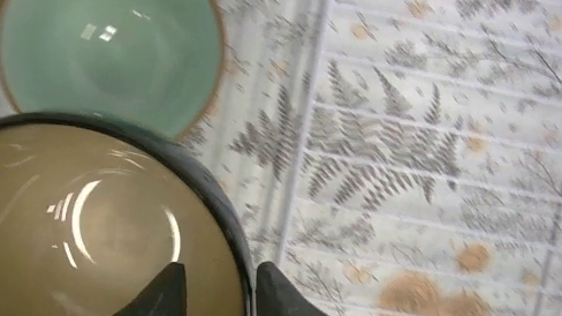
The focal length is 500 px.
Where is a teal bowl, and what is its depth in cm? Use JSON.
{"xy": [111, 30], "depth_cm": 31.3}
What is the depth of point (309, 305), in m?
0.106
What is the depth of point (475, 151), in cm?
33.8
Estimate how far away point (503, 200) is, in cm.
34.1
